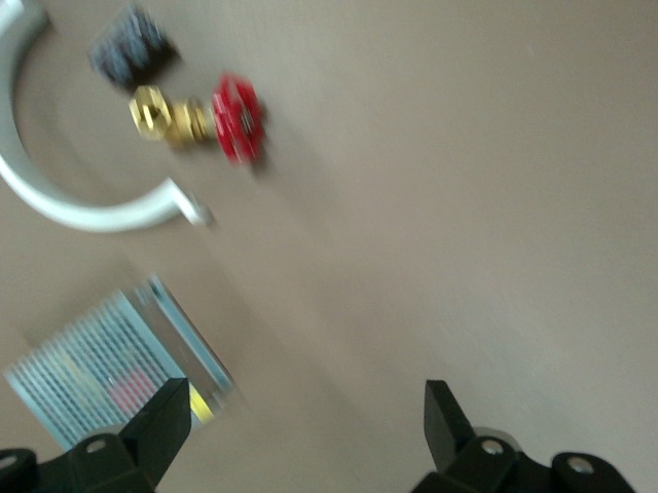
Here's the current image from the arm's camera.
To line the gripper up with the curved bracket at pixel <24, 20>, it should move 196 millimetres left and 207 millimetres up.
Depth-wise, along the approach, the curved bracket at pixel <24, 20> lies in front of the fingers by 120 millimetres.
